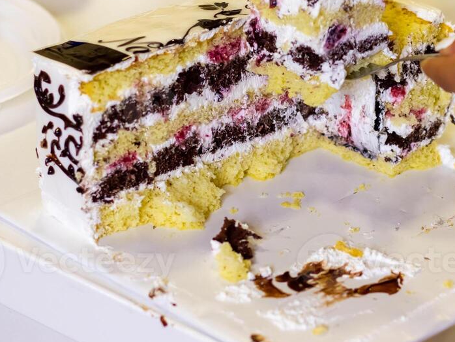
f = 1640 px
Q1. From this vantage point, how far off is the layered cake at column 218, row 108?
A. 93.4 cm
B. 46.3 cm
A1. A.

Q2. How much distance separates the camera from the white plate at column 354, row 211?
A. 36.3 cm
B. 22.7 cm
C. 58.0 cm
D. 92.8 cm
A2. D.

Q3. How far back from the lens is the spot at pixel column 42, row 281?
A. 199.0 cm
B. 299.9 cm
C. 87.7 cm
D. 132.1 cm
A3. C.

Q4. The white plate at column 354, row 211 is how far from the layered cake at column 218, row 108?
A. 5.4 cm
B. 9.7 cm
A4. B.

Q5. What distance separates the spot at pixel column 53, row 264 from the camera?
A. 87.0 cm
B. 20.8 cm
C. 42.6 cm
A5. A.

Q6. Give me the range from the camera to the spot at pixel column 131, row 141.
A. 233.3 cm
B. 144.3 cm
C. 377.3 cm
D. 89.2 cm
A6. D.

Q7. How far is the spot at pixel column 42, row 281 away from the spot at pixel column 53, row 264, in centimeters?
A7. 1.4 cm

